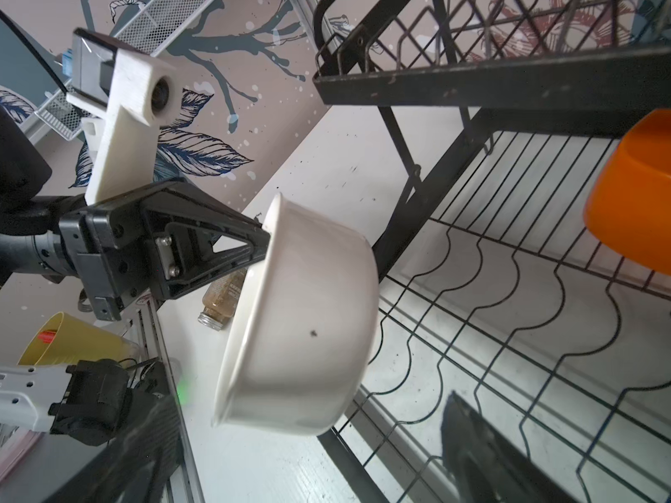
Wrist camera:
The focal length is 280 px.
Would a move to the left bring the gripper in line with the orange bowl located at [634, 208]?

Nope.

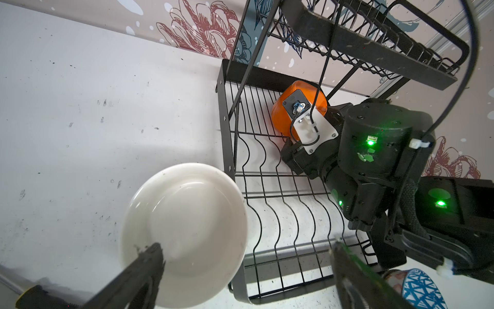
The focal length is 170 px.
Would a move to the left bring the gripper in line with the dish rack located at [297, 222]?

Nope.

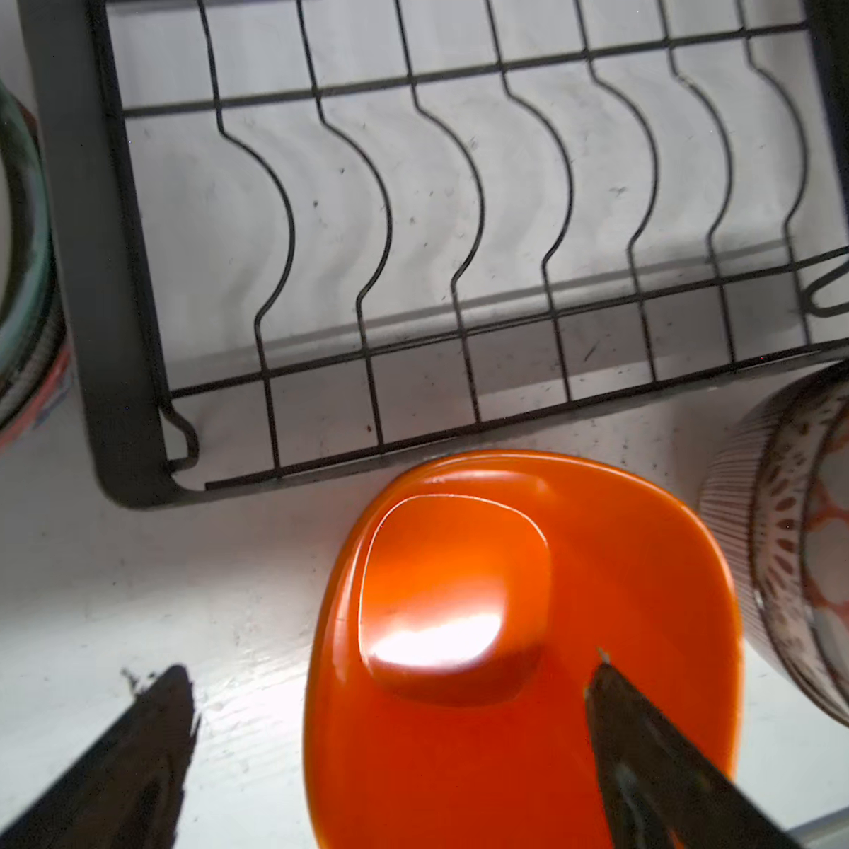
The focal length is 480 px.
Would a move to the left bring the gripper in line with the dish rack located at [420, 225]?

Nope.

